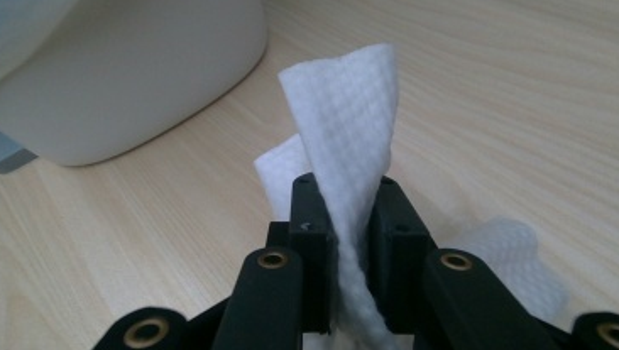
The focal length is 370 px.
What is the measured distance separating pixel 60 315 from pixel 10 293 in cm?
3.6

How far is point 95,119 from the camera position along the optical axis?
195mm

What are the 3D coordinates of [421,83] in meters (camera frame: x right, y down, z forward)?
(0.065, -0.053, 0.213)

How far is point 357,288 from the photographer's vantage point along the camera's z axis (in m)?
0.079

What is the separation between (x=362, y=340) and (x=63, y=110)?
7.26 inches

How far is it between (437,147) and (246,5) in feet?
0.449

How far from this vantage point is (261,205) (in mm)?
188

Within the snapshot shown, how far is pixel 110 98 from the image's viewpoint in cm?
19.1

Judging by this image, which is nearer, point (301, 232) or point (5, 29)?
point (301, 232)

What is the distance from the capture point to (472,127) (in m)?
0.191

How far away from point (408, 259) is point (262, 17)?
0.210 metres

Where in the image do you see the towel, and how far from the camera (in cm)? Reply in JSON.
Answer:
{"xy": [354, 132], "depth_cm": 9.2}

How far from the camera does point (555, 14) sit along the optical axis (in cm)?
22.5

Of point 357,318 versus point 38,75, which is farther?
point 38,75

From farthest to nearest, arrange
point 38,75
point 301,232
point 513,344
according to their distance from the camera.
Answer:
point 38,75, point 301,232, point 513,344

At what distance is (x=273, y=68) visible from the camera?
0.243m

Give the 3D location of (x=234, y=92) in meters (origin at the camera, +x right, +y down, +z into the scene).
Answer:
(-0.049, -0.054, 0.238)

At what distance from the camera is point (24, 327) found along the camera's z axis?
0.570 feet
